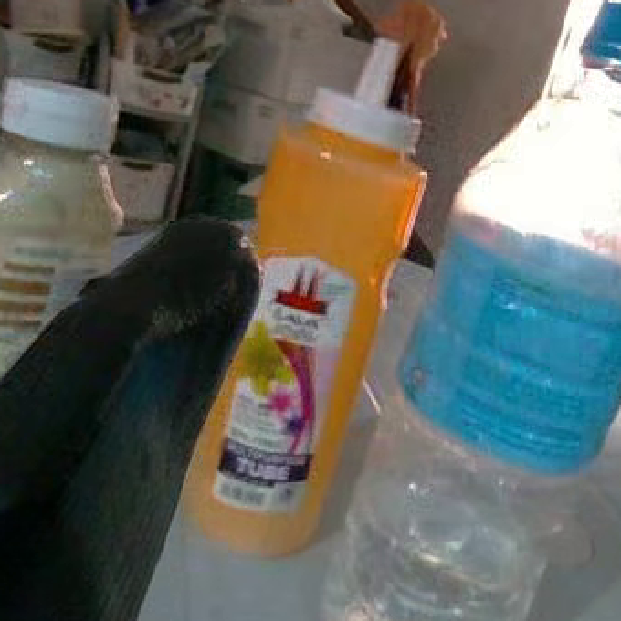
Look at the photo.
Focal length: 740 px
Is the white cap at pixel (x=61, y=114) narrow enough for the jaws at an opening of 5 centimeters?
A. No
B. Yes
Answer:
B.
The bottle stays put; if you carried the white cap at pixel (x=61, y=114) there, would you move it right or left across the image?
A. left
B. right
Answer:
B.
